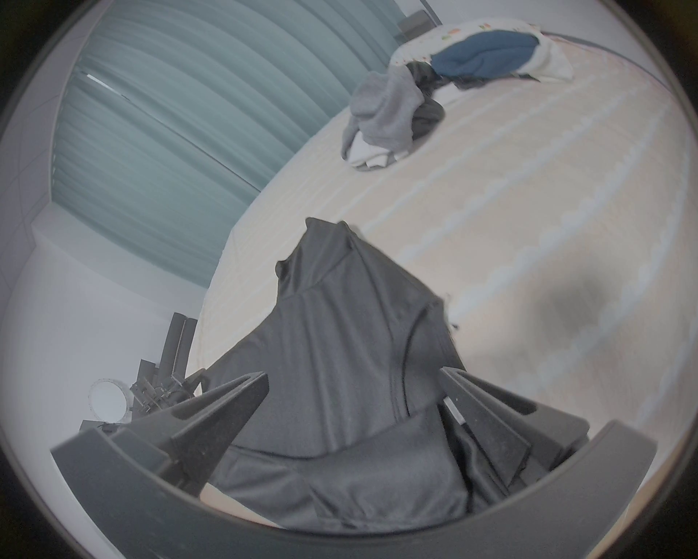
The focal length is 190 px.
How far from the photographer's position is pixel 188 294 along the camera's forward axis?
6.517 feet

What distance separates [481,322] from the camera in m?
0.125

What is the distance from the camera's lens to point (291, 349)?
0.806 feet

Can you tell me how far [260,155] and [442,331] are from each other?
5.156ft

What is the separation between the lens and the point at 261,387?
0.266ft

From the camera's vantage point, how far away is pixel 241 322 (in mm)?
407

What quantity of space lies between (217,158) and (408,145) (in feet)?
5.077

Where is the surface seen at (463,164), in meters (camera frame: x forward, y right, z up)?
(0.188, 0.142, 0.142)

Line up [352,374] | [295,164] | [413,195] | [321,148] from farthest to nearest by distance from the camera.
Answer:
[295,164] > [321,148] > [413,195] > [352,374]

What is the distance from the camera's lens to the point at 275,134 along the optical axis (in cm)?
106.5

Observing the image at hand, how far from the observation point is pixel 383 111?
219 mm

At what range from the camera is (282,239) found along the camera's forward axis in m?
0.439

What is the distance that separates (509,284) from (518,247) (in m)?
0.034

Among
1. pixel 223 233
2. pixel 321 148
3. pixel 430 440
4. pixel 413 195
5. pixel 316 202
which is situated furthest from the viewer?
pixel 223 233

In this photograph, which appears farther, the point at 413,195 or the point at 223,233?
the point at 223,233

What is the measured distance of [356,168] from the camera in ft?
1.095

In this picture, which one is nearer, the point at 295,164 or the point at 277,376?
the point at 277,376

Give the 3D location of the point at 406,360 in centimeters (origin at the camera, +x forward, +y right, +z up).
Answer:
(14.5, 4.8, -6.6)

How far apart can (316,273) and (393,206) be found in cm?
14.2

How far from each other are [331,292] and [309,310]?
44mm

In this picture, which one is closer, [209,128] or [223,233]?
[209,128]

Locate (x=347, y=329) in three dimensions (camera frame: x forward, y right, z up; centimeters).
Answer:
(19.7, -0.1, -5.2)

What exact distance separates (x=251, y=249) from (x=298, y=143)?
102.9cm
